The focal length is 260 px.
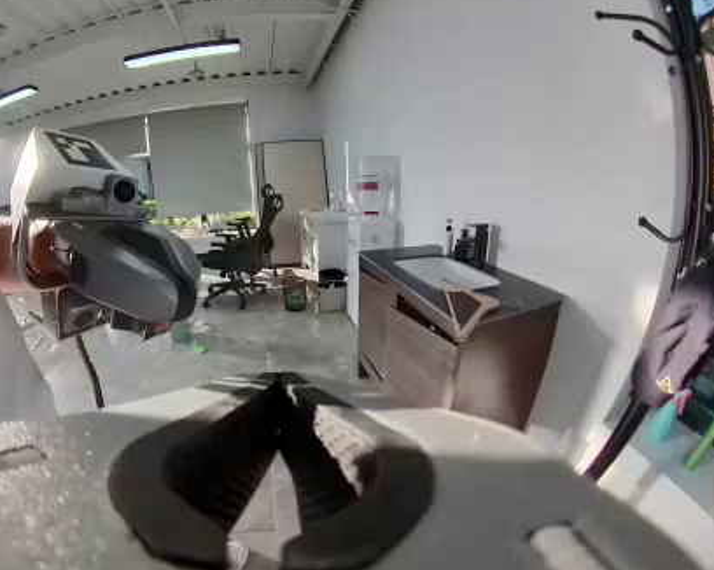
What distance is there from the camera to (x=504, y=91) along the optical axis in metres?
0.865

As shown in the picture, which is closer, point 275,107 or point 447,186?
point 447,186

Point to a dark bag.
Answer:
(690,319)

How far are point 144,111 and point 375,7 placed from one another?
3.277 m

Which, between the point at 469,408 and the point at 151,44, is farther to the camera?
the point at 151,44

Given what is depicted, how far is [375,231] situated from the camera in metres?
1.880

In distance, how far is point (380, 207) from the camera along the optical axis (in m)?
1.836

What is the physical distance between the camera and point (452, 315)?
0.746 metres

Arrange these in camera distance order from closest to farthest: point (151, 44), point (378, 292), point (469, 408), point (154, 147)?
point (469, 408) < point (378, 292) < point (151, 44) < point (154, 147)

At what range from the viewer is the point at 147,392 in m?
1.225

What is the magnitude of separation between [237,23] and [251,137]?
1.543m

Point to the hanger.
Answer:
[471,305]

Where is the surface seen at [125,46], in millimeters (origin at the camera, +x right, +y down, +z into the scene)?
(-2203, -2413, 1300)

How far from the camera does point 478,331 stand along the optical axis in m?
0.725

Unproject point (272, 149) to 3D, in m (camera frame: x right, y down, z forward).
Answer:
(-1.056, -1.787, 3.050)

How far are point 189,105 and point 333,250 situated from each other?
2935mm

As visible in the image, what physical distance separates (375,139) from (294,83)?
2.180 metres

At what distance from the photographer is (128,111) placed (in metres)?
2.244

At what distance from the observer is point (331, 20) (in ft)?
5.545
